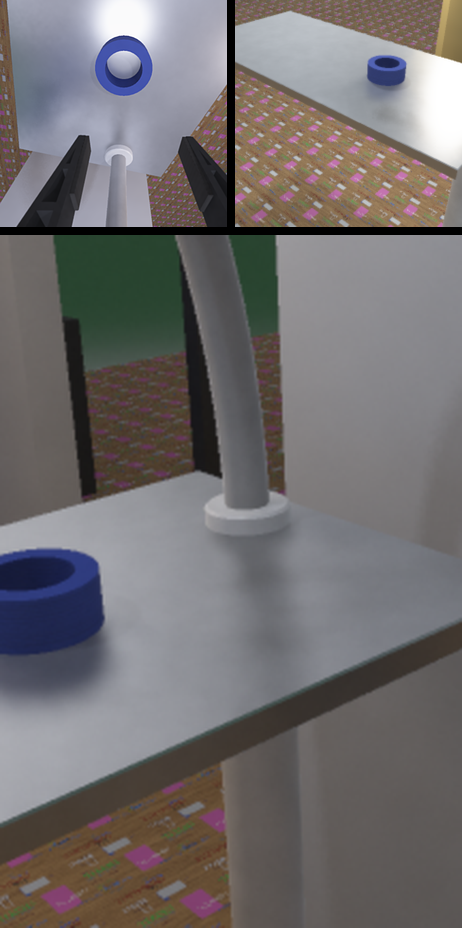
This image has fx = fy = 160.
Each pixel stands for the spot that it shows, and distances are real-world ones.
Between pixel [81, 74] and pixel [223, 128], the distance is 1.64m.
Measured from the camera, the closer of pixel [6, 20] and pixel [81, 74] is pixel [81, 74].
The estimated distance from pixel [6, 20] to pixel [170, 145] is 1.32m.
